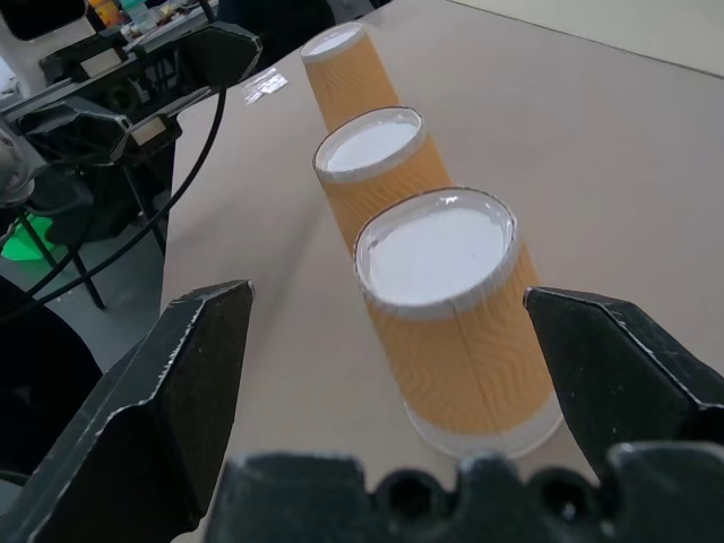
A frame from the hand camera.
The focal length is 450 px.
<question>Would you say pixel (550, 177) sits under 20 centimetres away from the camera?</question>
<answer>No</answer>
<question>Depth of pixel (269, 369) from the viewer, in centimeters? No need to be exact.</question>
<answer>25 centimetres</answer>
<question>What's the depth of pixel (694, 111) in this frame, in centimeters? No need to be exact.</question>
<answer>26 centimetres</answer>
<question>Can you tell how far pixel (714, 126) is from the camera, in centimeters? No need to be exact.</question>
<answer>25 centimetres</answer>
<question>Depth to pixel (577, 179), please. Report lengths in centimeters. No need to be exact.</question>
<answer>26 centimetres</answer>
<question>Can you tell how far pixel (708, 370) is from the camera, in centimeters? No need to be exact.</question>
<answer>6 centimetres</answer>
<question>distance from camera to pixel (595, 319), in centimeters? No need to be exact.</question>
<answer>8 centimetres</answer>
